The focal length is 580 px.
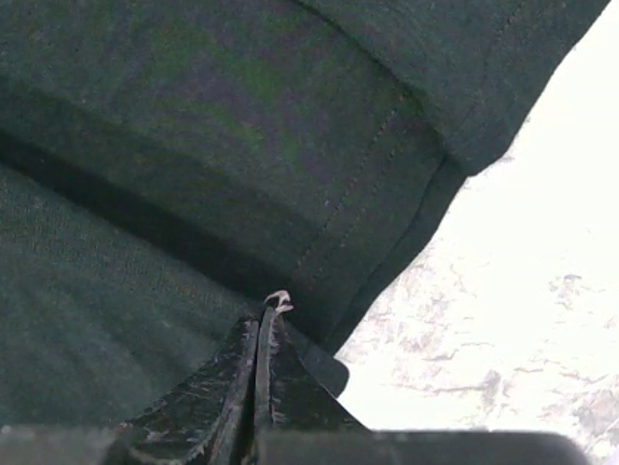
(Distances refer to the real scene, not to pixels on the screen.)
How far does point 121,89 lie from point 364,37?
68 mm

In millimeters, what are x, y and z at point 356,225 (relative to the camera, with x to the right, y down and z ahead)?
(14, -2, 178)

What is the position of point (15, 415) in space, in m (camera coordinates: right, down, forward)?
(-0.095, 0.059, 0.180)

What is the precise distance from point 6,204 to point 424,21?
4.90 inches

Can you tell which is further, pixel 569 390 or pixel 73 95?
pixel 569 390

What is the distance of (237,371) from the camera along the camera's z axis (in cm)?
10.2

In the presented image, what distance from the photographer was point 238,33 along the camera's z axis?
16.2cm

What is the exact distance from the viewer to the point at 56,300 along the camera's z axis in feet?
0.562

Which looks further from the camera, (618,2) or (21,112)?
(618,2)

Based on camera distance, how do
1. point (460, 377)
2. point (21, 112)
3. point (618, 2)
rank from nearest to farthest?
point (21, 112), point (618, 2), point (460, 377)

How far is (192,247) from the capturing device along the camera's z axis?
0.175 metres

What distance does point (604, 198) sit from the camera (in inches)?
7.71

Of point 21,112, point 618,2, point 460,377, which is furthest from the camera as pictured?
point 460,377

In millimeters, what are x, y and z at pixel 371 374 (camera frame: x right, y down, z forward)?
(21, 49, 199)

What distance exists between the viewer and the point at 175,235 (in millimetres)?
174

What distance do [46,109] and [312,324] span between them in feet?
0.330

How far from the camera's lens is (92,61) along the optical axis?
0.158 m

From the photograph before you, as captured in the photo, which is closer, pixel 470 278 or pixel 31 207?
pixel 31 207

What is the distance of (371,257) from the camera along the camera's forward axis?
0.181 m

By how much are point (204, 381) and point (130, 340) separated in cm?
8.9

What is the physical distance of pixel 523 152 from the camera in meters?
0.187

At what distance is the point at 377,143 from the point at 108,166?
7.9 centimetres

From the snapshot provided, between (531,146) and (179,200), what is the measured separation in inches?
4.35
